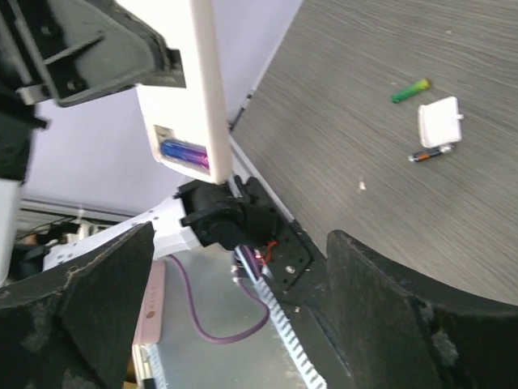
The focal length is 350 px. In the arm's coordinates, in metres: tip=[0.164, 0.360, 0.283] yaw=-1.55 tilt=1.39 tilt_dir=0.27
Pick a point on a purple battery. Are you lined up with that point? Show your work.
Purple battery: pixel (182, 151)
Spot straight below the gripper: (488, 286)
Gap right in the image ≈ -0.032 m
Gap up in the image ≈ 0.049 m
Image right, in the arm's axes = (cos(yaw), sin(yaw)) = (cos(-1.55), sin(-1.55)) = (0.021, -1.000)
Image up, in the arm's axes = (-sin(yaw), cos(yaw)) = (1.000, 0.021)
Move = gap right × image right + gap up × image up = -0.032 × (0.021, -1.000) + 0.049 × (1.000, 0.021) = (0.048, 0.033) m
Goal = tip + move = (0.164, 0.360) + (0.048, 0.033) = (0.212, 0.393) m
Length of the move = √(0.048² + 0.033²) = 0.058 m
Lined up (within 0.02 m)? 0.058 ≥ 0.02, so no
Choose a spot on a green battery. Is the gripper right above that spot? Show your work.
Green battery: pixel (410, 90)
Spot straight below the gripper: (488, 286)
Gap right in the image ≈ -0.024 m
Gap up in the image ≈ 0.213 m
Image right, in the arm's axes = (cos(yaw), sin(yaw)) = (cos(-1.55), sin(-1.55)) = (0.021, -1.000)
Image up, in the arm's axes = (-sin(yaw), cos(yaw)) = (1.000, 0.021)
Move = gap right × image right + gap up × image up = -0.024 × (0.021, -1.000) + 0.213 × (1.000, 0.021) = (0.212, 0.028) m
Goal = tip + move = (0.164, 0.360) + (0.212, 0.028) = (0.376, 0.388) m
Length of the move = √(0.212² + 0.028²) = 0.214 m
Lined up (within 0.02 m)? 0.214 ≥ 0.02, so no
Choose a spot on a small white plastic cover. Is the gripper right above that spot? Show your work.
Small white plastic cover: pixel (440, 121)
Spot straight below the gripper: (488, 286)
Gap right in the image ≈ -0.005 m
Gap up in the image ≈ 0.165 m
Image right, in the arm's axes = (cos(yaw), sin(yaw)) = (cos(-1.55), sin(-1.55)) = (0.021, -1.000)
Image up, in the arm's axes = (-sin(yaw), cos(yaw)) = (1.000, 0.021)
Move = gap right × image right + gap up × image up = -0.005 × (0.021, -1.000) + 0.165 × (1.000, 0.021) = (0.165, 0.008) m
Goal = tip + move = (0.164, 0.360) + (0.165, 0.008) = (0.329, 0.368) m
Length of the move = √(0.165² + 0.008²) = 0.165 m
Lined up (within 0.02 m)? 0.165 ≥ 0.02, so no
